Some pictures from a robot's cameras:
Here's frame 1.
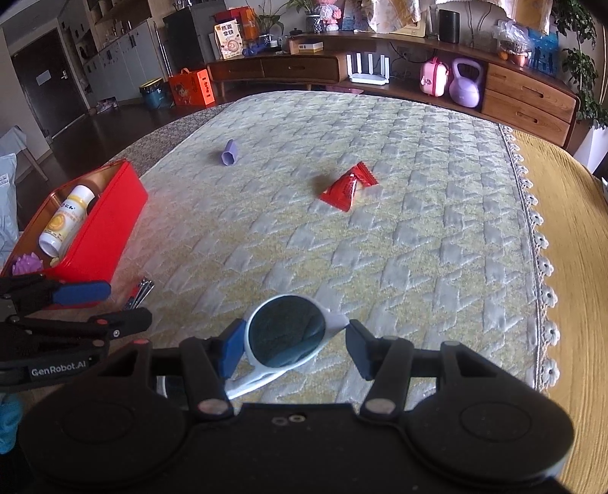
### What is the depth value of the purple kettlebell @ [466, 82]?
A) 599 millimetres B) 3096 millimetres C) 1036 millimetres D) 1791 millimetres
C

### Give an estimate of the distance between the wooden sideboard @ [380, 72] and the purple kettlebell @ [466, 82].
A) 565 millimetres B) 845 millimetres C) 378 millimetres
A

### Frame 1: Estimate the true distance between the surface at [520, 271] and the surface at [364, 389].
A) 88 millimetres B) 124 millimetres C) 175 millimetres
C

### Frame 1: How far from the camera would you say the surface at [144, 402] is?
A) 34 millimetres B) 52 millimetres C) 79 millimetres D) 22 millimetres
B

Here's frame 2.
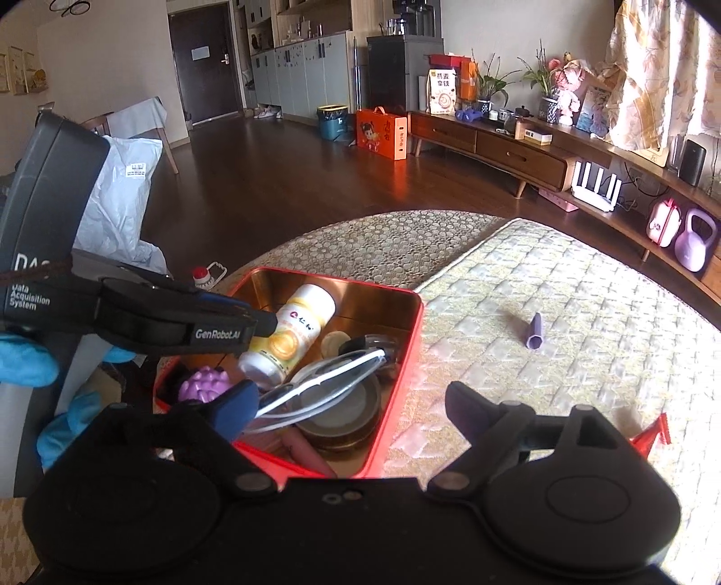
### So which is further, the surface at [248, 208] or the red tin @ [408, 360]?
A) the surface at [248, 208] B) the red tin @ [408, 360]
A

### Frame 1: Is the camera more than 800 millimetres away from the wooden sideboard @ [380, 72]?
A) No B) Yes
B

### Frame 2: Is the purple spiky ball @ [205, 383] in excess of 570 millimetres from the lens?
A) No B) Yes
A

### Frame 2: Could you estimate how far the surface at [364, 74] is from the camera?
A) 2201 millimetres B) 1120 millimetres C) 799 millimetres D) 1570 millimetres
A

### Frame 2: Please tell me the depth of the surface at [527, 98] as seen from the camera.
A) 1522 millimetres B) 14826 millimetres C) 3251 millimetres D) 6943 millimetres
A

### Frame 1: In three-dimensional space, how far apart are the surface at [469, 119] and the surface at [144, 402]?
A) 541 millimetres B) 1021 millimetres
A

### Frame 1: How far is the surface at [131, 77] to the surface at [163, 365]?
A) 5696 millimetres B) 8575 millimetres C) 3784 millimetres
C

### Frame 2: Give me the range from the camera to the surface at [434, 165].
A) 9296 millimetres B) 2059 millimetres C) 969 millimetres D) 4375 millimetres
B

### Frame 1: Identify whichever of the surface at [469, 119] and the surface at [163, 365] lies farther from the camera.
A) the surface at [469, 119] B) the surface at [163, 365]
A

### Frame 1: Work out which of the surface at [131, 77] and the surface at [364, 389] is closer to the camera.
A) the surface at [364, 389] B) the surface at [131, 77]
A

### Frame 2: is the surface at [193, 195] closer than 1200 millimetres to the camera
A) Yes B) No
B

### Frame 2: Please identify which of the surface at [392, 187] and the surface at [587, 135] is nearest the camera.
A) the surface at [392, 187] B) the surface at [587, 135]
B

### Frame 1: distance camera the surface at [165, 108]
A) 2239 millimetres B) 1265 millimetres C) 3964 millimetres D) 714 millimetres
A

